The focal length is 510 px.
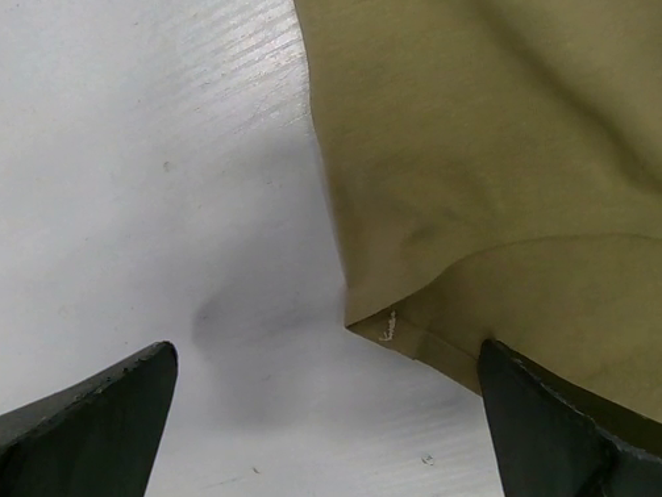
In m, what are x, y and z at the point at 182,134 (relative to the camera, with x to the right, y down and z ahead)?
(-0.039, -0.030, 0.139)

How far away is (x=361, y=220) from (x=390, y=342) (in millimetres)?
39

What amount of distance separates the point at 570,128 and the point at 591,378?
7.3 centimetres

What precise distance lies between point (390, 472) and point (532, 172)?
0.362ft

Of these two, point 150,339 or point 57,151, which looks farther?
point 150,339

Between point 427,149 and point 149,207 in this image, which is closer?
point 427,149

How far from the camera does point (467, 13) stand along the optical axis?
0.115 meters

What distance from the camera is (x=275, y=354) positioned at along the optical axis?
0.161 metres

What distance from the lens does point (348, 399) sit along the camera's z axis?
0.534ft

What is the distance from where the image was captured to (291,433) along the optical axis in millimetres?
173

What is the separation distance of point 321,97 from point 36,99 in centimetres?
7.8

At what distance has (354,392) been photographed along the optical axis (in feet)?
0.530

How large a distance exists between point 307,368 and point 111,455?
0.067 metres

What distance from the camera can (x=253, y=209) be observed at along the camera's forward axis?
143 mm

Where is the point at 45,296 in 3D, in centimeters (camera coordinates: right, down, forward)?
(-9.1, 1.5, 16.7)

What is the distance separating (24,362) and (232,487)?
85 millimetres

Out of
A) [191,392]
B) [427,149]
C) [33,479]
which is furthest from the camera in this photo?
[191,392]

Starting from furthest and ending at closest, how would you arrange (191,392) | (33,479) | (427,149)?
(191,392) > (427,149) > (33,479)

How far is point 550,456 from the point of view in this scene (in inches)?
3.69

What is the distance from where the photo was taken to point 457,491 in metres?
0.170

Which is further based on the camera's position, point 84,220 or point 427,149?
point 84,220

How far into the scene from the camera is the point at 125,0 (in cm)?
12.8

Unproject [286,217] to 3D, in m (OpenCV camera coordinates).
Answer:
(-0.012, -0.008, 0.142)
